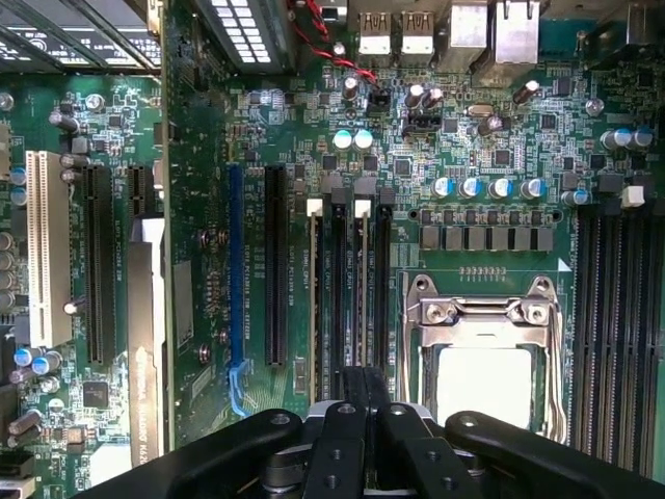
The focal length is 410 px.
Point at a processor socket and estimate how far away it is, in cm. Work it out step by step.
Pixel: (482, 353)
Edges: (401, 357), (561, 359)
Span in the image = sqrt((561 - 401)^2 + (359 - 357)^2) = 160 px
True span: about 7.4 cm
Distance from the camera = focal length * true span / span in the image = 410 * 7.4 / 160 = 19.0 cm
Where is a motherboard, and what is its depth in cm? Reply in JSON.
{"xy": [208, 155], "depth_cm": 15.1}
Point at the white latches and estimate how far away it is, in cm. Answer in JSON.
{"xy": [315, 206], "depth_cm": 17.0}
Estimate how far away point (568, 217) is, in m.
0.188
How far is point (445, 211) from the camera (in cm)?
18.7
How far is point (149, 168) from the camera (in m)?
0.184
